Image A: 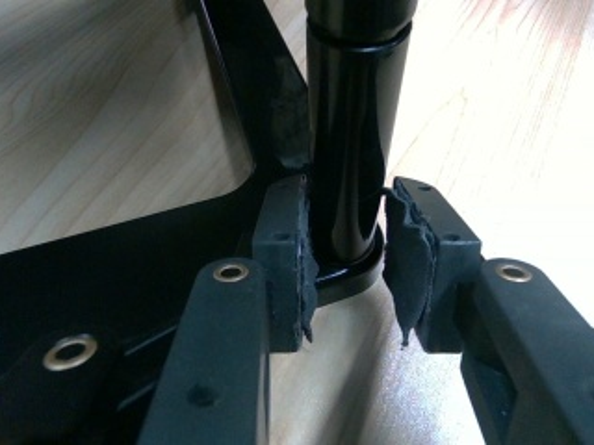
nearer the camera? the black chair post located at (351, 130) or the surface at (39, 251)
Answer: the black chair post located at (351, 130)
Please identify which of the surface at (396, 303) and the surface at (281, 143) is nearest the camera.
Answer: the surface at (396, 303)
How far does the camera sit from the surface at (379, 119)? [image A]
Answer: 0.077 m
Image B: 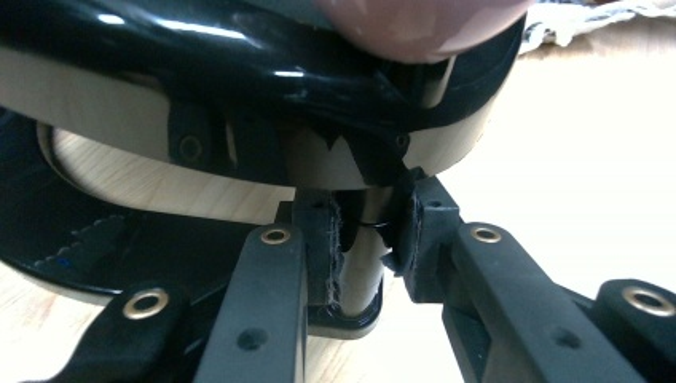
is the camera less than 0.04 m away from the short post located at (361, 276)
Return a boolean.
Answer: false
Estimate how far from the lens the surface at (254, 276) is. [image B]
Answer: 0.065 m
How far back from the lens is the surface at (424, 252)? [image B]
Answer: 0.084 m
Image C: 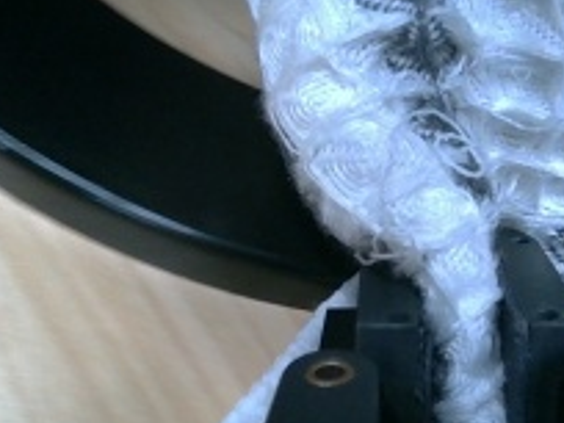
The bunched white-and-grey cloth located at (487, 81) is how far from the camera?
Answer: 0.091 m
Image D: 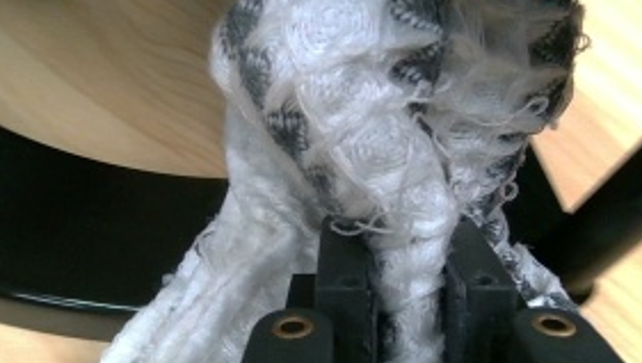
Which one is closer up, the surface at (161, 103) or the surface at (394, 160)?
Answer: the surface at (394, 160)
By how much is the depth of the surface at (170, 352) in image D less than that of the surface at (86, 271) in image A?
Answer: 0.026 m
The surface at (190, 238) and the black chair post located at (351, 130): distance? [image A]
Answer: 0.058 m
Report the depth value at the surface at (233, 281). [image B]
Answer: 0.063 m
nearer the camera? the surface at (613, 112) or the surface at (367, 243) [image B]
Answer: the surface at (367, 243)
